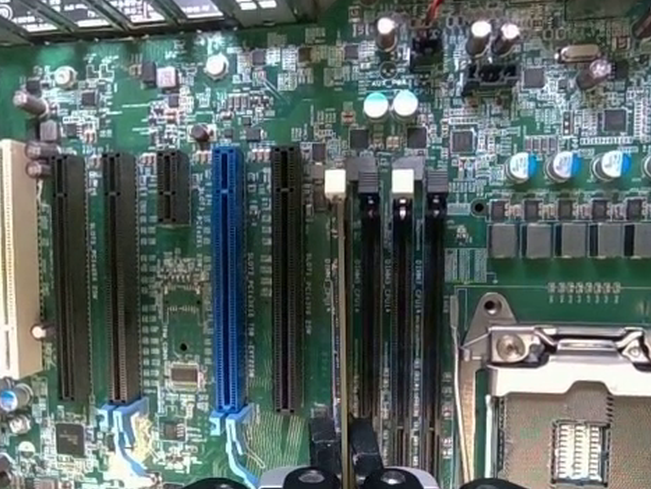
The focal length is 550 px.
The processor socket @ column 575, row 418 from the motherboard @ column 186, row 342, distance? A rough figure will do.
About 133 millimeters
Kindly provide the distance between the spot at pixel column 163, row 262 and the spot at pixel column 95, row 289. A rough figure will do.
About 29 millimeters
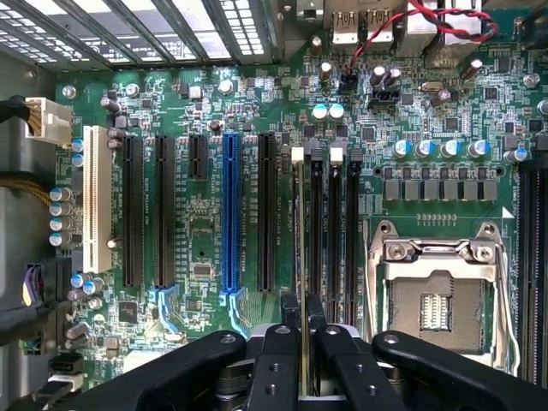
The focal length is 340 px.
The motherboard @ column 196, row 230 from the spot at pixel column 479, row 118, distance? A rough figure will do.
About 174 millimeters
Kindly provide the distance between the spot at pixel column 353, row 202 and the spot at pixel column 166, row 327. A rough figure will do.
About 135 millimeters
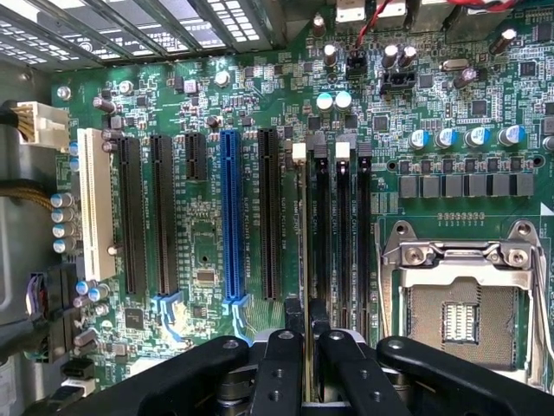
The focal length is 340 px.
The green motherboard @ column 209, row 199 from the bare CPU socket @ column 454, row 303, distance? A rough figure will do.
About 139 millimeters
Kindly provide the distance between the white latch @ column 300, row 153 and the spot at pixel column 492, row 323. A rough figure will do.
About 126 millimeters
